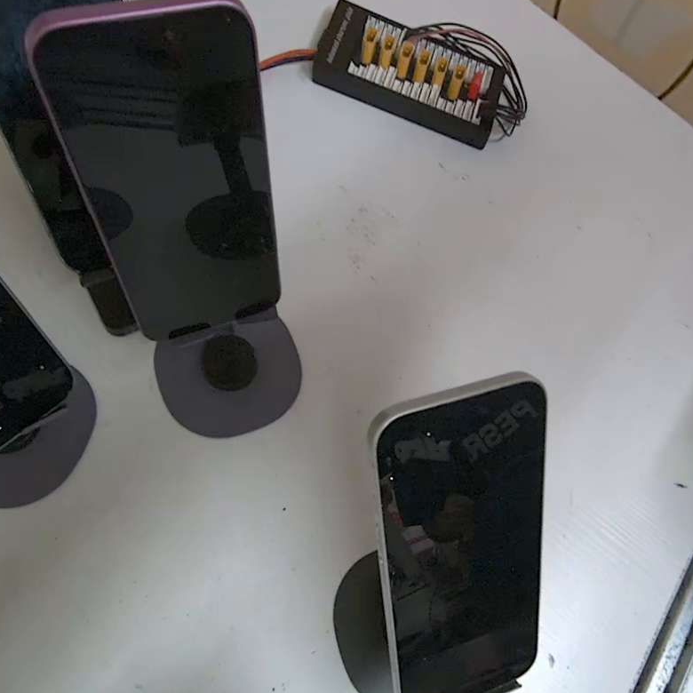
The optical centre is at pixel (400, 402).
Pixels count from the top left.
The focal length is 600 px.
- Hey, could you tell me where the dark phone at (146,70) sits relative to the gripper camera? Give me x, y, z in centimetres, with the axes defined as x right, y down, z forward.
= (-8.4, -10.4, 19.6)
